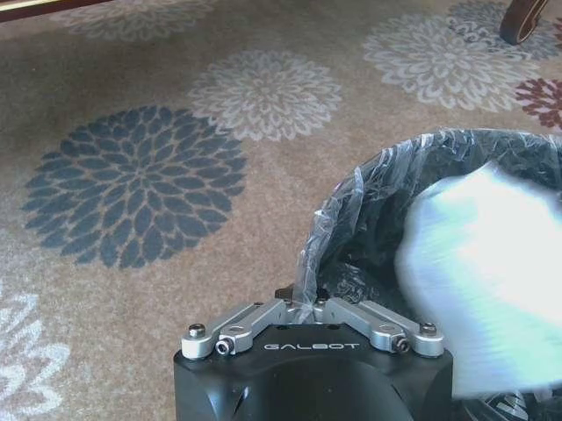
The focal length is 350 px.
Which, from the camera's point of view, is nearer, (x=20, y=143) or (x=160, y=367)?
(x=160, y=367)

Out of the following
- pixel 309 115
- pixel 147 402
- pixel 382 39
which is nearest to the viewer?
pixel 147 402

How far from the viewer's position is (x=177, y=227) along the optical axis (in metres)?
0.552

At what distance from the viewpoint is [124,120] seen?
691mm

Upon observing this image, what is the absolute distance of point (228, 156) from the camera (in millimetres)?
646

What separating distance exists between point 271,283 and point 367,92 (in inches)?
20.07

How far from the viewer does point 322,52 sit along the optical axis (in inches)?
34.18

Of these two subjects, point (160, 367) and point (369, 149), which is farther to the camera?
point (369, 149)

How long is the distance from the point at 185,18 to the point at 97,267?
0.748m

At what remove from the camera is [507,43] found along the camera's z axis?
36.78 inches

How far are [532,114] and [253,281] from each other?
28.47 inches

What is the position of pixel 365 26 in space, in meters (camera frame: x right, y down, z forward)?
(0.230, -0.525, 0.951)

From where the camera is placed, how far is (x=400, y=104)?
757 millimetres

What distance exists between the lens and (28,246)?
52.0cm

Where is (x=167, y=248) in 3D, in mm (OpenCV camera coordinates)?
(-177, 50, 529)

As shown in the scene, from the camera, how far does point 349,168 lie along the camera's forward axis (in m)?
0.641

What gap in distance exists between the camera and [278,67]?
2.688 ft

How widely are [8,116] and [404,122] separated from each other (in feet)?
2.638

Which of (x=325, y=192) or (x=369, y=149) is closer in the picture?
(x=325, y=192)

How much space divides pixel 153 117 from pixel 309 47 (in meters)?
0.440

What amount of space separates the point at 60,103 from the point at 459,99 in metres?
0.868

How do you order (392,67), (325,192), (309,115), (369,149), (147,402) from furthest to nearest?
(392,67)
(309,115)
(369,149)
(325,192)
(147,402)

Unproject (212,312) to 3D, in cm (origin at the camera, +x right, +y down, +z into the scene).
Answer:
(-9.6, 13.3, 47.6)
